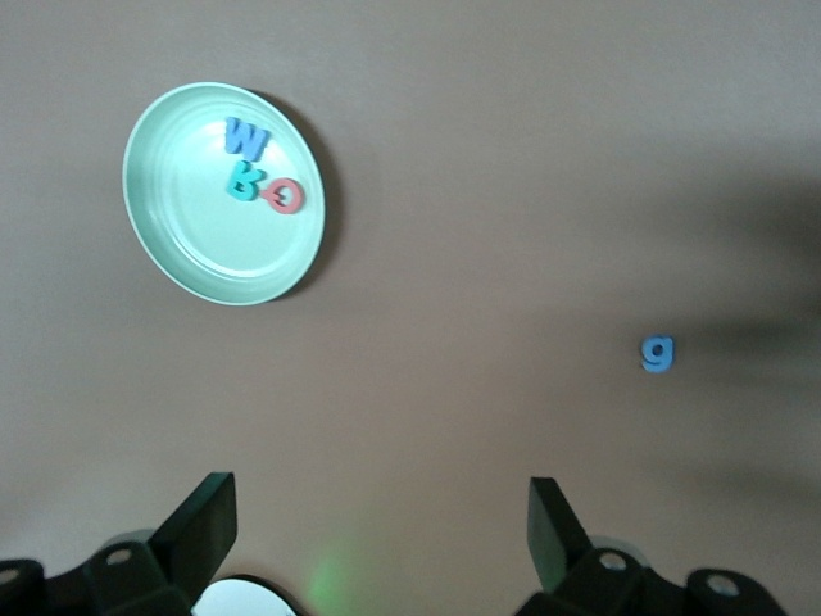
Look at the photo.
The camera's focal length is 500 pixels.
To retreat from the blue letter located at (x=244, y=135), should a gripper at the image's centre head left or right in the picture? right
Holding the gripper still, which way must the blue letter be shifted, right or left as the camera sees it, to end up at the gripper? right
